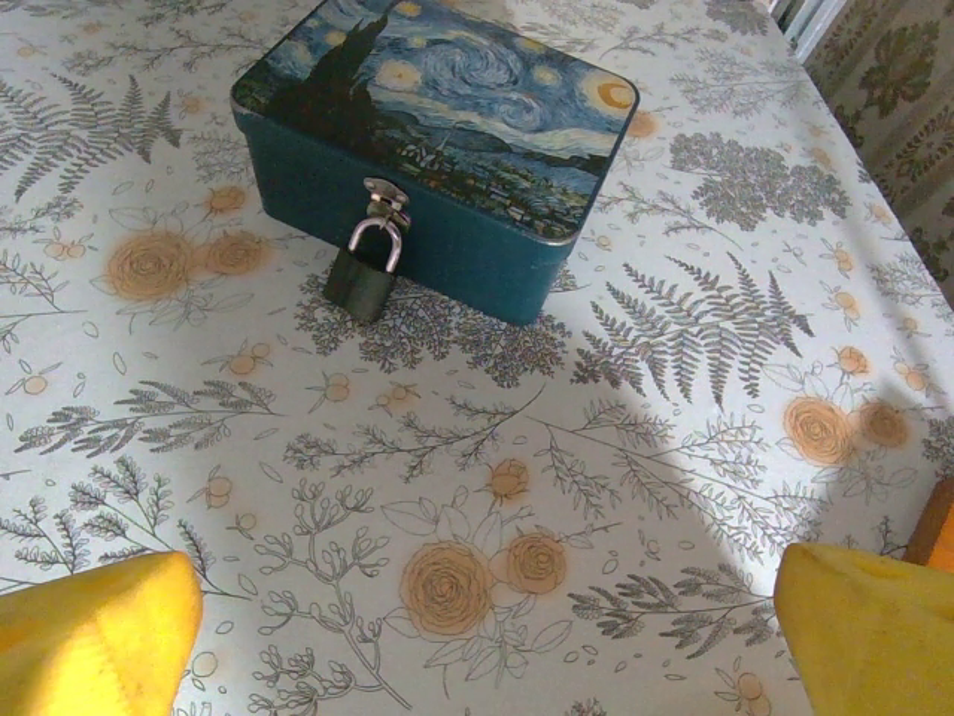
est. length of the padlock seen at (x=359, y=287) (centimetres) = 5
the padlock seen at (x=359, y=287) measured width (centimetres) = 3
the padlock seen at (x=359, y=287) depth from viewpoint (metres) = 0.29
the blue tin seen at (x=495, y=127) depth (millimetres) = 278
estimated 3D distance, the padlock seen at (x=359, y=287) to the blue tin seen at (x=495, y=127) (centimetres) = 10
